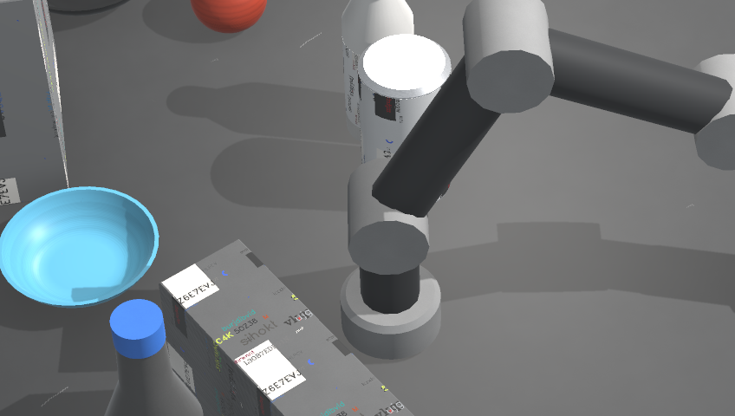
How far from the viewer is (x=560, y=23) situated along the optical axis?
1712mm

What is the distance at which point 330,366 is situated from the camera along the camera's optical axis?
4.228 ft

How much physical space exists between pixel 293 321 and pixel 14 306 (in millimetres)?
293

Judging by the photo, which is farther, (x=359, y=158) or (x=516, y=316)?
(x=359, y=158)

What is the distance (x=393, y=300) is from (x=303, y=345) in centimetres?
16.2

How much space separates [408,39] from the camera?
1.523 metres

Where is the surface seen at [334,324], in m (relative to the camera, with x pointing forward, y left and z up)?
(1.502, 0.023, -0.082)

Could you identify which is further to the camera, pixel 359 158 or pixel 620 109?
pixel 359 158

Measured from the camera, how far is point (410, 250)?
1402 millimetres

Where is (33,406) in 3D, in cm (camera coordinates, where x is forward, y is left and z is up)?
(146.0, 22.8, -13.5)

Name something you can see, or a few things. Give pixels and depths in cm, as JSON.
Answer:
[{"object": "bowl", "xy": [78, 246], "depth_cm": 155.5}]

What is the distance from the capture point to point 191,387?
1383 mm

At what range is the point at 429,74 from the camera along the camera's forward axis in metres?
1.497

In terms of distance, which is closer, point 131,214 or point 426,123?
point 426,123

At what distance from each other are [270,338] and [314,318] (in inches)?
1.19

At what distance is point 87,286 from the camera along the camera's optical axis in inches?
60.17

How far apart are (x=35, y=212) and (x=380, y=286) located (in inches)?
11.03

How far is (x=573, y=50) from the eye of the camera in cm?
131.9
